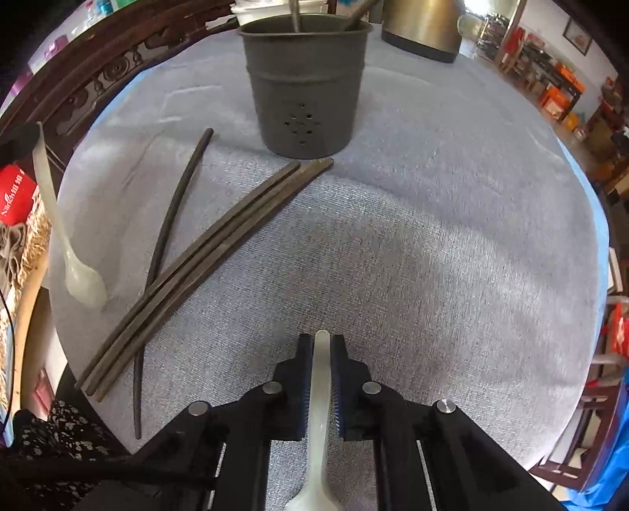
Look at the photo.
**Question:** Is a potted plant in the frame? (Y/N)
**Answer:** N.

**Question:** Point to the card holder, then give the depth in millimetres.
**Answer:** I can't tell, because I don't see any card holder.

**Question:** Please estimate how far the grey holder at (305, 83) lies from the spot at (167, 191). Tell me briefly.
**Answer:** Roughly 124 mm in a straight line.

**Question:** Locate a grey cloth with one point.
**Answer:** (413, 256)

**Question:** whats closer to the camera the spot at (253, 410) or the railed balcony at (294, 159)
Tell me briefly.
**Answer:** I can't find the railed balcony in this picture.

